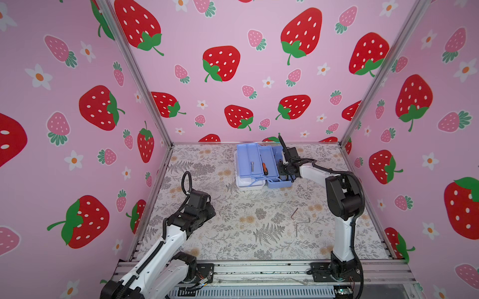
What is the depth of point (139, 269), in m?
0.437
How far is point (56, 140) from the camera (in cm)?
53.2
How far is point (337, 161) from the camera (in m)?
1.150
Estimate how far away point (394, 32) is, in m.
0.787
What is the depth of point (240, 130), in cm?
119.1
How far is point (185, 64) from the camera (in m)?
0.892
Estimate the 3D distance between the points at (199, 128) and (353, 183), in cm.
93.2
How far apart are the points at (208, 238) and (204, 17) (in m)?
0.958
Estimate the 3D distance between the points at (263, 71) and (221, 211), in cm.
74.2
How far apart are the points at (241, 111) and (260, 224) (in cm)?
64.7
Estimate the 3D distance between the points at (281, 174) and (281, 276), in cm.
45.7
